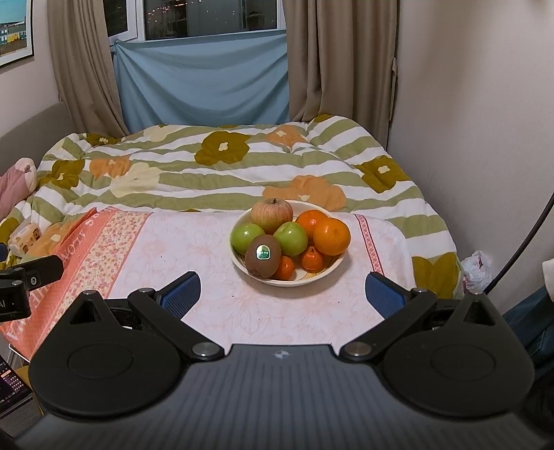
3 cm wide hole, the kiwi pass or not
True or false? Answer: False
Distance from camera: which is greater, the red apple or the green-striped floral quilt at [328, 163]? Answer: The green-striped floral quilt
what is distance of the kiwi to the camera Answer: 34 cm
